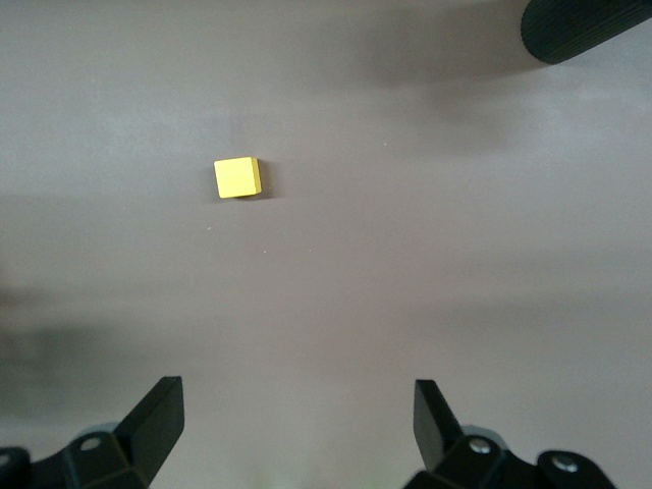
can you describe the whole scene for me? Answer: the view looks onto a mostly bare, smooth grey surface with some soft shadows. a small yellow block rests on it left of centre, and part of a dark, ridged, rounded object pokes in at the top right. two black gripper fingers come in from the bottom left and bottom right.
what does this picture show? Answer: a yellow block sits on a plain grey surface, with the black fingers of a gripper at the bottom edge and a dark ridged object in the top right corner.
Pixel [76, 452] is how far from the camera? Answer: about 101 mm
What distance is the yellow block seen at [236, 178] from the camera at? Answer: about 527 mm
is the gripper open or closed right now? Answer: open, fingers spread apart
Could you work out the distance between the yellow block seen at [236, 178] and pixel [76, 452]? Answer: about 453 mm
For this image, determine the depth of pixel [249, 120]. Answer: about 560 mm
